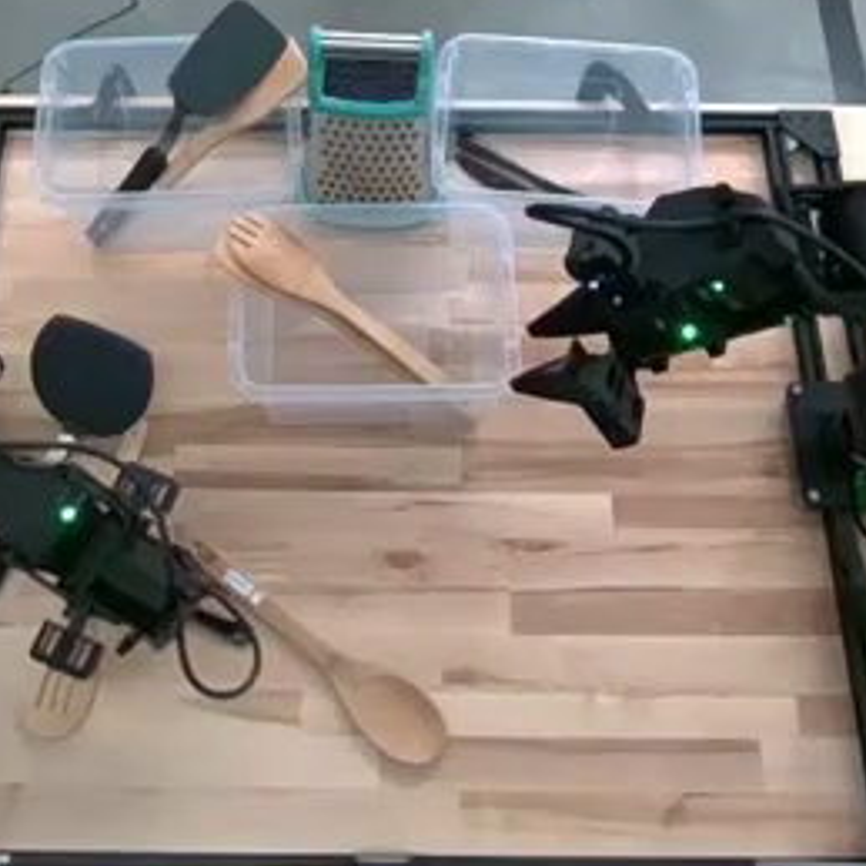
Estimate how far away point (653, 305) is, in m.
0.68
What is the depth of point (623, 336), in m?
0.70
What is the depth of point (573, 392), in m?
0.66
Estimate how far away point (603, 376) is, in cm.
66.0
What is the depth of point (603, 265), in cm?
66.2
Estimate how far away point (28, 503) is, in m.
0.73
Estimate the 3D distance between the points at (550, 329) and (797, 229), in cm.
21.3
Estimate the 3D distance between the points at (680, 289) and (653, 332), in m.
0.04
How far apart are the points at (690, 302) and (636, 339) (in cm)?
4.6
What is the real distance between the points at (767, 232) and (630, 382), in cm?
13.7
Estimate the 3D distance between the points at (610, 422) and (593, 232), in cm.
12.1
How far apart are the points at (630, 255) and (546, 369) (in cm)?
9.9
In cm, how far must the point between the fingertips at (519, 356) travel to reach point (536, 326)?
2.8
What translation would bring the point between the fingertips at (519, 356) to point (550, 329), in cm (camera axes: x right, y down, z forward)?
2.4, -1.9, 1.0
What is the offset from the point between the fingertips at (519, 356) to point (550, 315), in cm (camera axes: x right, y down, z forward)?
2.3, -2.9, 0.3
